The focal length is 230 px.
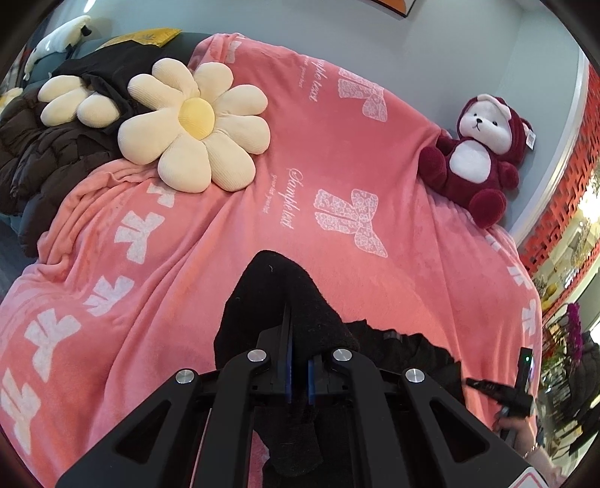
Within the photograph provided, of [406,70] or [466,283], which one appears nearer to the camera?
[466,283]

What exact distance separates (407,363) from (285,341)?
329mm

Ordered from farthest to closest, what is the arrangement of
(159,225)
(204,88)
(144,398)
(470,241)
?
(470,241) > (204,88) > (159,225) > (144,398)

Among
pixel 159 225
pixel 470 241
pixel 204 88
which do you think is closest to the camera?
pixel 159 225

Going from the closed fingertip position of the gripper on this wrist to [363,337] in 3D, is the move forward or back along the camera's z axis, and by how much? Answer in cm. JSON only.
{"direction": "forward", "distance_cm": 19.8}

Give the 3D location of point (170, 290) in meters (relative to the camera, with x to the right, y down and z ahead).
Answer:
(-0.194, 0.056, 0.305)

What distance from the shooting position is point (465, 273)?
579 mm

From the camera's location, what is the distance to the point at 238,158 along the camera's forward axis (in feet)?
2.02

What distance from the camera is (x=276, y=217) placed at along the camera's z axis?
1.838 feet

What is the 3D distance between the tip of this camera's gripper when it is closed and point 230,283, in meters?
0.25

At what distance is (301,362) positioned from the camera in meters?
0.08

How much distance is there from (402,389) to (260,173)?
2.302 feet

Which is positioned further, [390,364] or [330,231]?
[330,231]

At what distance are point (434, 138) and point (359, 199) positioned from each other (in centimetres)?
49.9

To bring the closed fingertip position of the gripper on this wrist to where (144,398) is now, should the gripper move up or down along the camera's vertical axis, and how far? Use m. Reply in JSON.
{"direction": "down", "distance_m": 0.132}

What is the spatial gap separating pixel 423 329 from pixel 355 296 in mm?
180

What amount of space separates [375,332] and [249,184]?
1.705 feet

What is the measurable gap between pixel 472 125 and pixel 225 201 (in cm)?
96.8

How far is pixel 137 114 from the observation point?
1.296 ft

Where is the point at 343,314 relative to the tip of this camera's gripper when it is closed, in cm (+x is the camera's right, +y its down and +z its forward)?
(7.3, 6.9, 25.1)

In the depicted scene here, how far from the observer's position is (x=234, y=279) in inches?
14.21

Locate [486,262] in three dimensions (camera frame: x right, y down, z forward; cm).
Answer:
(58.3, 3.2, 56.1)

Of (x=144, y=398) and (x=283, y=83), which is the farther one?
(x=283, y=83)

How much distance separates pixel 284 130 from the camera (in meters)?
0.71

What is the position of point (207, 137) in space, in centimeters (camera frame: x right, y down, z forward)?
(-26.8, -33.4, 57.7)

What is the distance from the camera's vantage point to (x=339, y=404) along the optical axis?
6.3cm

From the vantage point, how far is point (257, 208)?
22.42 inches
